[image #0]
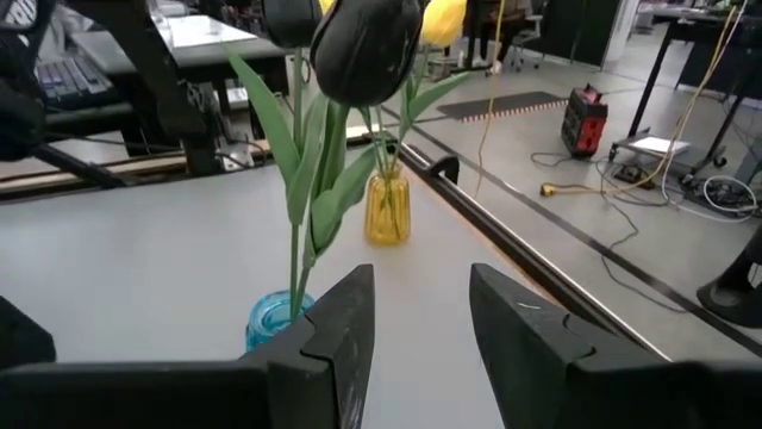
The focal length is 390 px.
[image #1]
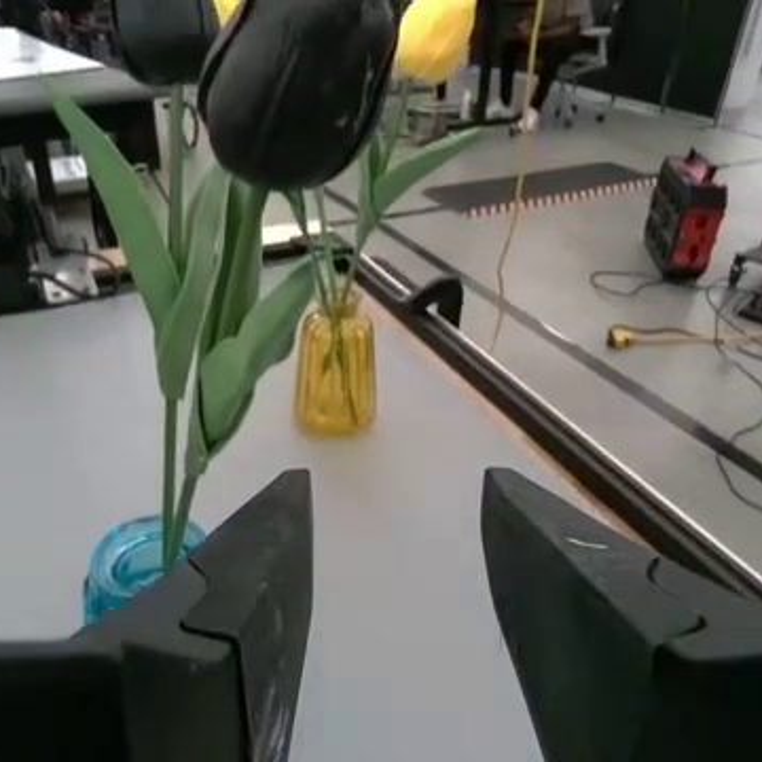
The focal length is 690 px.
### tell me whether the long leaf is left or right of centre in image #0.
left

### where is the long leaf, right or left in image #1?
left

